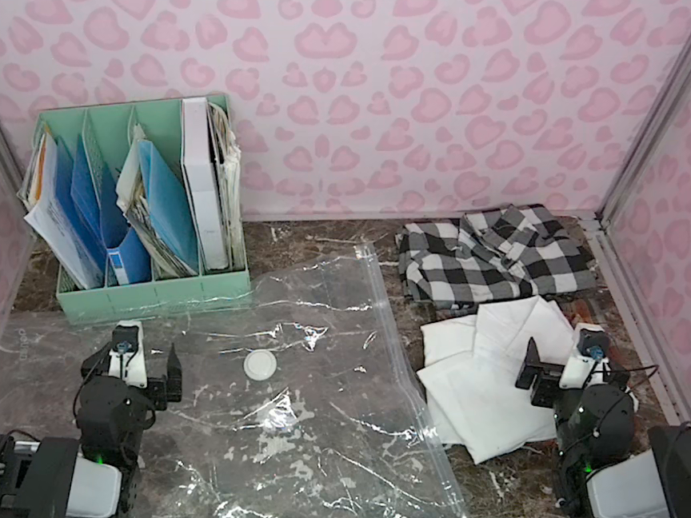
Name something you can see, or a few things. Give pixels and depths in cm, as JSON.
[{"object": "black white plaid shirt", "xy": [539, 245], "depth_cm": 114.3}, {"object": "white binder", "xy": [198, 151], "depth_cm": 96.5}]
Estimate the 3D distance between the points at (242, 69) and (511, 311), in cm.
61.2
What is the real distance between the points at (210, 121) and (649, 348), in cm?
86.4
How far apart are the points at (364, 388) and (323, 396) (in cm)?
6.8
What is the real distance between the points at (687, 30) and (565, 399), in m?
0.645
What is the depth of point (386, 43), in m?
0.997
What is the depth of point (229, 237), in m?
1.051
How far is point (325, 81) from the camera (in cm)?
104.7
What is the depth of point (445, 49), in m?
1.001
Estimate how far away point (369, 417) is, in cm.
96.2
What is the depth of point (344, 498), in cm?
86.1
